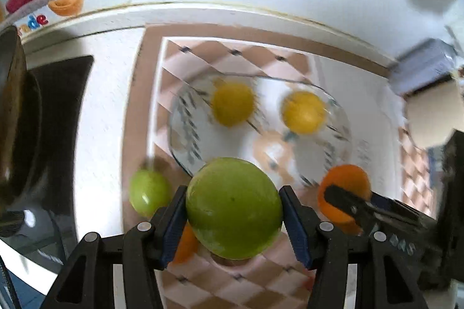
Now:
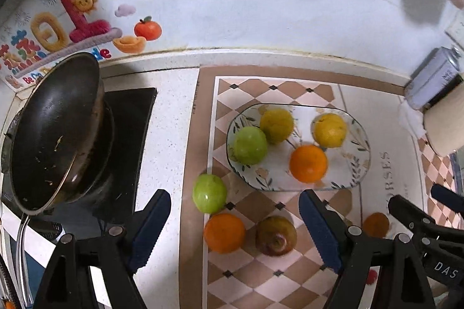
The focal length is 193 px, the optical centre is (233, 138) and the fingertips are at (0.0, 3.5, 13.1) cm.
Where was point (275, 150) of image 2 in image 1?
[231, 133]
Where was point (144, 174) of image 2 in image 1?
[79, 167]
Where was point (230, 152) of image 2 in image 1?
[173, 136]
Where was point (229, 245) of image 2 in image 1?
[183, 251]
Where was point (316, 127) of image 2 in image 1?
[286, 107]
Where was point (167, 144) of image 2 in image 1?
[102, 126]
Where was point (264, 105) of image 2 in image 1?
[221, 76]
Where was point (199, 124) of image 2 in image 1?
[139, 100]
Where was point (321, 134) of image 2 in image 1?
[293, 116]
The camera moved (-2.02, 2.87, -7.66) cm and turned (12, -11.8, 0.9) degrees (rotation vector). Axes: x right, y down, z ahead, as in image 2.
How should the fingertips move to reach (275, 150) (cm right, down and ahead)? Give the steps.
Match in image 1: (231, 133)
Lens distortion: small
Corrected for the turn = (231, 133) rotated by (-12, 11.8, -0.9) degrees = (272, 174)
Parallax in y = 174 − 150 = 24 px
Pixels from centre = 174 − 138 = 36 px
Depth = (focal length × move down − pixels from centre × move ahead) / parallax = (193 × 2.87 − 36 × (-7.66)) / 24 = (553.91 − (-275.76)) / 24 = 829.67 / 24 = 34.6 cm
Right of the camera = (x − centre x) × depth / focal length = (275 − 233) × 34.6 / 193 = 7.5 cm
Down from the camera = (y − centre y) × depth / focal length = (150 − 138) × 34.6 / 193 = 2.2 cm
Offset = (right, down, depth) − fingertips = (7.5, 2.2, 34.6) − (0.0, 3.5, 13.1) = (7.5, -1.3, 21.5) cm
Between the fingers? no
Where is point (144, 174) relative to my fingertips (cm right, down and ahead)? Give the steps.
Match in image 1: (79, 167)
Lens distortion: significant, but it mostly cancels in the depth
Corrected for the turn = (79, 167) rotated by (-12, 11.8, -0.9) degrees = (130, 206)
Parallax in y = 206 − 174 = 32 px
Pixels from centre = 206 − 138 = 68 px
Depth = (focal length × move down − pixels from centre × move ahead) / parallax = (193 × 2.87 − 68 × (-7.66)) / 32 = (553.91 − (-520.88)) / 32 = 1074.79 / 32 = 33.6 cm
Right of the camera ≈ -17.2 cm
Down from the camera ≈ 7.0 cm
Offset = (right, down, depth) − fingertips = (-17.2, 7.0, 33.6) − (0.0, 3.5, 13.1) = (-17.2, 3.5, 20.5) cm
Between the fingers? no
